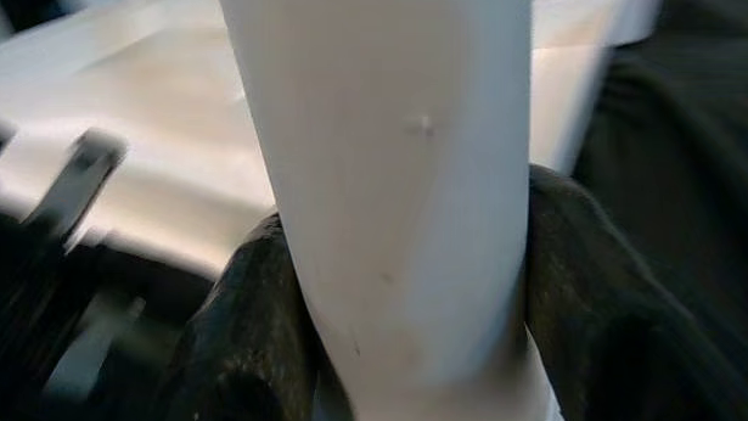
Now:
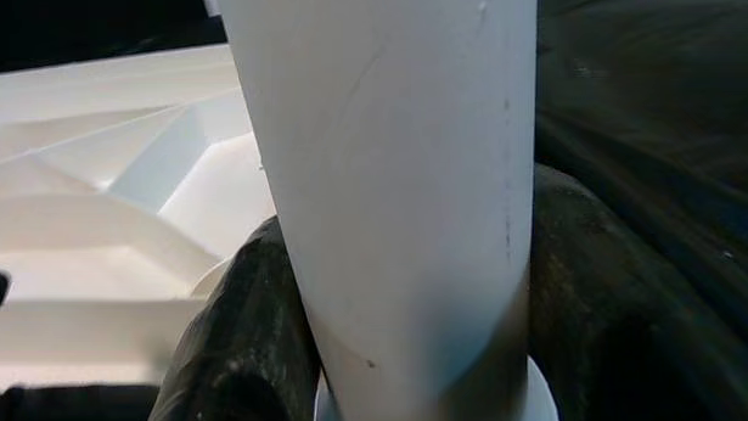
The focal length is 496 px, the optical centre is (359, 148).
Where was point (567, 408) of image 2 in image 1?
on the gripper
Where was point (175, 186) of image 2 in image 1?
hidden
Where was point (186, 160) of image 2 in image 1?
hidden
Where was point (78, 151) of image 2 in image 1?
hidden
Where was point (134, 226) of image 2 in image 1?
hidden
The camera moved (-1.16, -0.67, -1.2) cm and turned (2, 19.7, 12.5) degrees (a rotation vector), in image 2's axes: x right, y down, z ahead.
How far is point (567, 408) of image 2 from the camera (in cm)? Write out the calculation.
Match in image 1: it moves with the camera, so can't triangulate
Depth by eye ~ 6.1 cm
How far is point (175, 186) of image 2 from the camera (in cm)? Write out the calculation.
Match in image 1: hidden, so can't triangulate
Depth by eye ~ 27.7 cm
